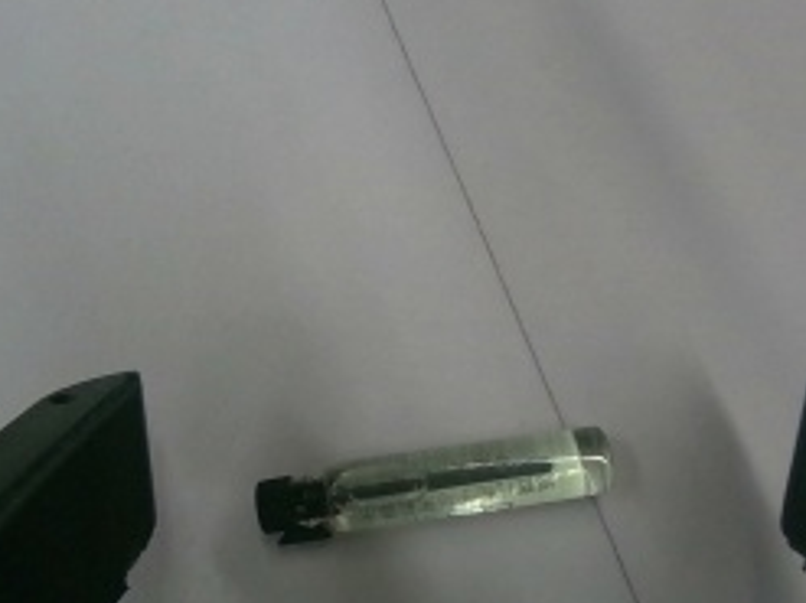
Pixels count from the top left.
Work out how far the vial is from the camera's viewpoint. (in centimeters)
10.5 cm.

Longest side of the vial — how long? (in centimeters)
5.2 cm.

